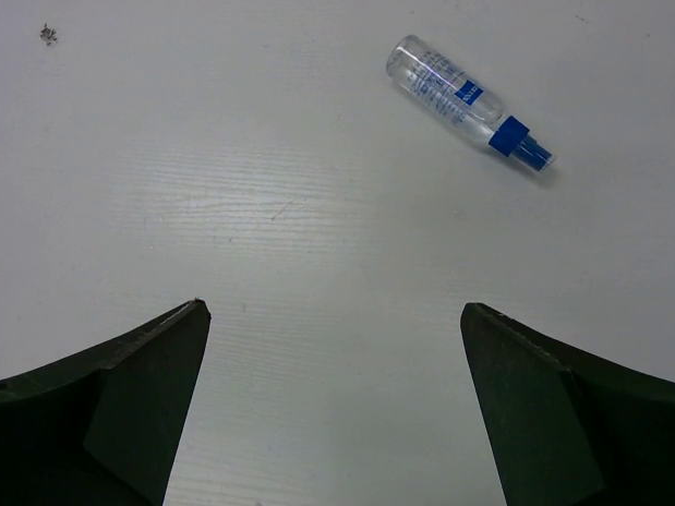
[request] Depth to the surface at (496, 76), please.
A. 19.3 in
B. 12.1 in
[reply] B. 12.1 in
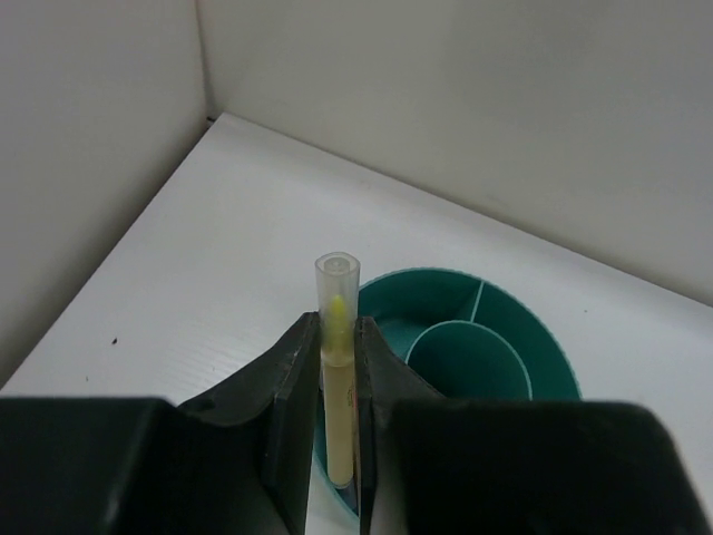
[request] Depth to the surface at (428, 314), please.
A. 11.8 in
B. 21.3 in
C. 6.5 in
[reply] A. 11.8 in
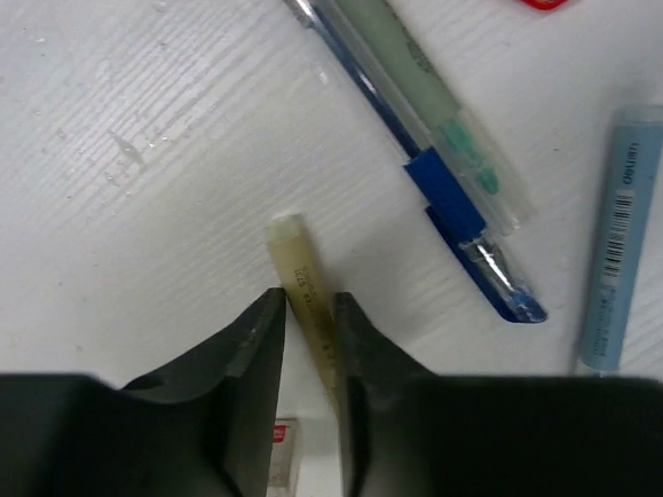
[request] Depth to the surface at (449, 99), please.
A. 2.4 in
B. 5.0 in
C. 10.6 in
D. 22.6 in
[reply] B. 5.0 in
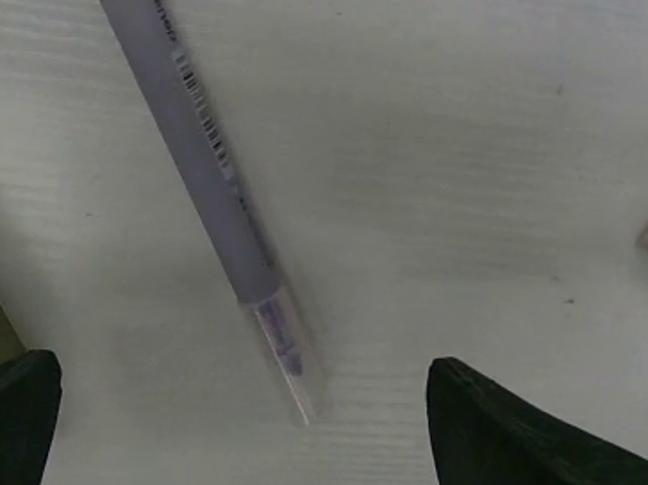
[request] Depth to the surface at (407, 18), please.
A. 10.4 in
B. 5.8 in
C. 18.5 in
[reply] B. 5.8 in
